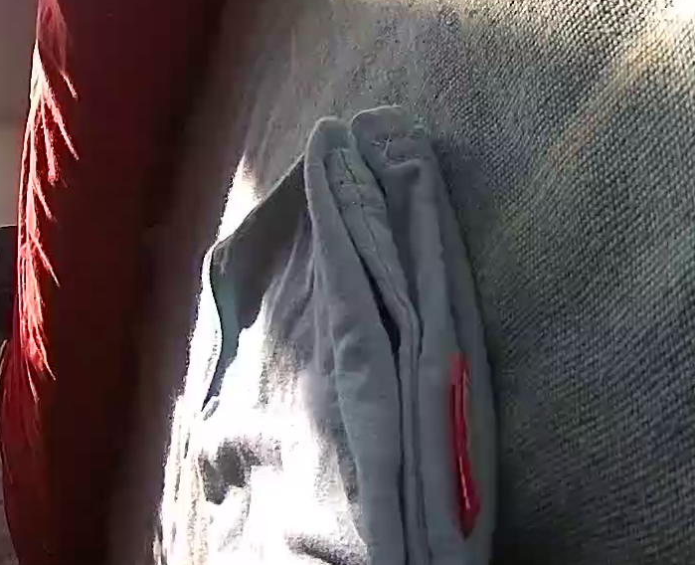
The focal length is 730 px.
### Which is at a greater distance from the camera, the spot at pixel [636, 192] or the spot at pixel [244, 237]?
The spot at pixel [244, 237].

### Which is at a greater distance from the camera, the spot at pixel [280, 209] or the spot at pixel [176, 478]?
The spot at pixel [176, 478].

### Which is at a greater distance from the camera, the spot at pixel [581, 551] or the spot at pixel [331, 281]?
The spot at pixel [331, 281].

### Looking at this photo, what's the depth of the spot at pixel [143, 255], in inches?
Approx. 24.4 in.

